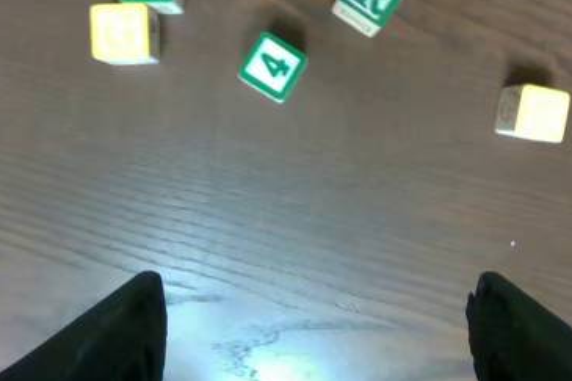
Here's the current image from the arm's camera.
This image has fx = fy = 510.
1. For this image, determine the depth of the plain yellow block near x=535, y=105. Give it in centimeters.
29.9 centimeters
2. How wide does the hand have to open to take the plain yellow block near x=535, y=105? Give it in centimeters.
3.9 centimeters
